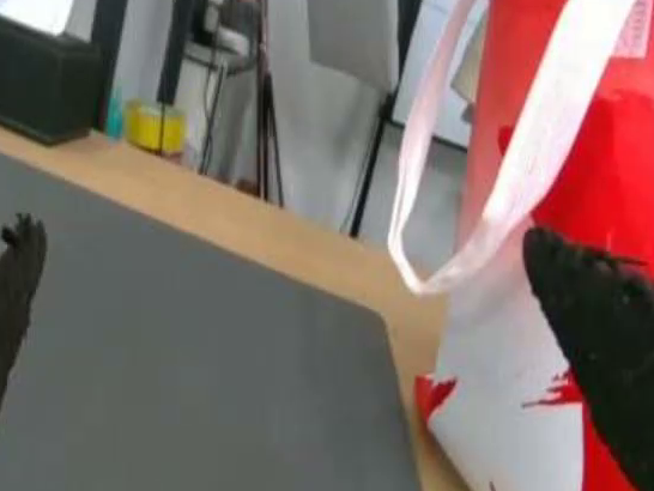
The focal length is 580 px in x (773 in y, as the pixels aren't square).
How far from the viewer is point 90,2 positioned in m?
1.031

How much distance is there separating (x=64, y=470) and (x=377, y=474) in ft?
0.717

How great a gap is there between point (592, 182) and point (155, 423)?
0.262m

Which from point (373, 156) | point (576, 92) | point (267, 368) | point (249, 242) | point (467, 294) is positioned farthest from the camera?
point (373, 156)

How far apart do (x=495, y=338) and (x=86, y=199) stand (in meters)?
0.423

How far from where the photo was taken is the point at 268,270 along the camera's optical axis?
0.625 metres

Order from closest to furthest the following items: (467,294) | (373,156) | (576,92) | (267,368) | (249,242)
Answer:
(576,92), (467,294), (267,368), (249,242), (373,156)

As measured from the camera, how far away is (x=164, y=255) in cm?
54.5

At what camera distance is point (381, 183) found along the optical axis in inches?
120.74

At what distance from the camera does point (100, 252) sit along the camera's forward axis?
497 mm

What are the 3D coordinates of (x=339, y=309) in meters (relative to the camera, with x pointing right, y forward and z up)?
(0.010, 0.625, -0.051)

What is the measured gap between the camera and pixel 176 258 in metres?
0.551

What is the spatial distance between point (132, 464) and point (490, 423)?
205 mm

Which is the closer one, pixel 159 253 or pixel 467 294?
pixel 467 294

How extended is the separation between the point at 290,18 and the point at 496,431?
9.014 feet

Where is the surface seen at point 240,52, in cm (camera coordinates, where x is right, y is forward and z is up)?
(-38.3, 248.5, 62.8)

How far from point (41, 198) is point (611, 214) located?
479mm

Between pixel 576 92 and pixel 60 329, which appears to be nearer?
pixel 576 92

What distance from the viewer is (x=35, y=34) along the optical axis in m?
0.684

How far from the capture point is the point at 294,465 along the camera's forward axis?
1.275ft

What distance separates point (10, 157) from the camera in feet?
1.914

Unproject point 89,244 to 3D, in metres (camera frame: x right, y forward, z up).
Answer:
(-0.214, 0.497, 0.000)

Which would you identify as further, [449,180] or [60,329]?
[449,180]
